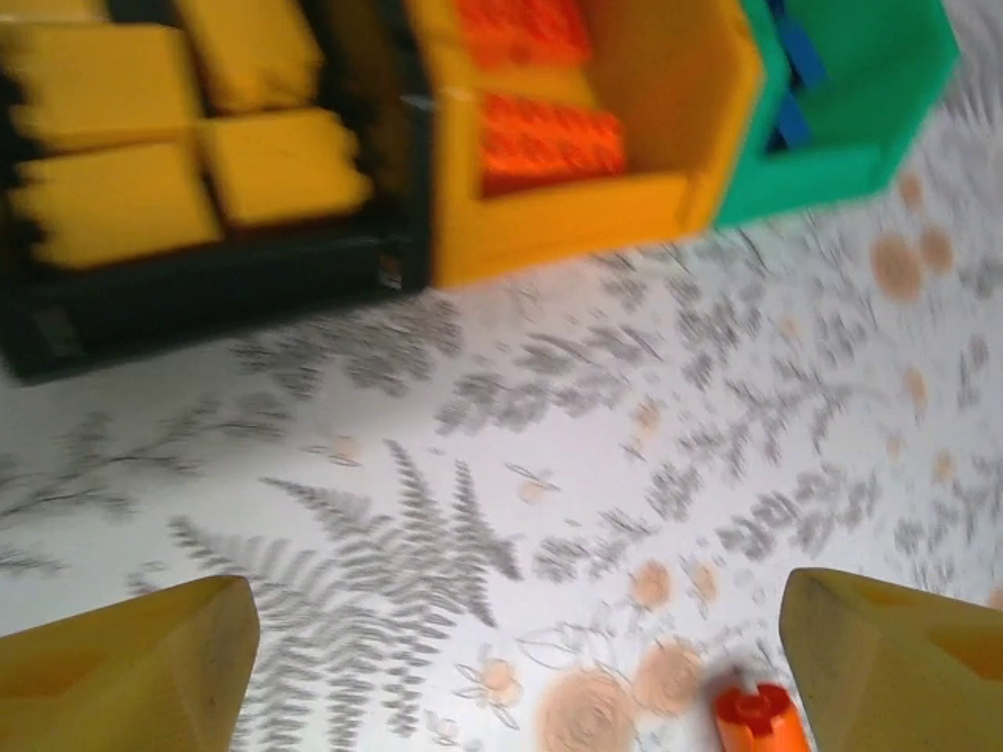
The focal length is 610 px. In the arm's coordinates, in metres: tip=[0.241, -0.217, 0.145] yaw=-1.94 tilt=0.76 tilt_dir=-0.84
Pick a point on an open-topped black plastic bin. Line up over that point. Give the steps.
Open-topped black plastic bin: pixel (68, 321)
Going straight down, the gripper lands at: (367, 551)
Gap right in the image ≈ -0.086 m
Gap up in the image ≈ 0.062 m
Image right, in the arm's axes = (cos(yaw), sin(yaw)) = (cos(-1.94), sin(-1.94)) = (-0.361, -0.933)
Image up, in the arm's axes = (-sin(yaw), cos(yaw)) = (0.933, -0.361)
Move = gap right × image right + gap up × image up = -0.086 × (-0.361, -0.933) + 0.062 × (0.933, -0.361) = (0.089, 0.058) m
Goal = tip + move = (0.241, -0.217) + (0.089, 0.058) = (0.330, -0.159) m
Length of the move = √(0.089² + 0.058²) = 0.106 m
Lined up already (within 0.02 m)? 0.106 ≥ 0.02, so no
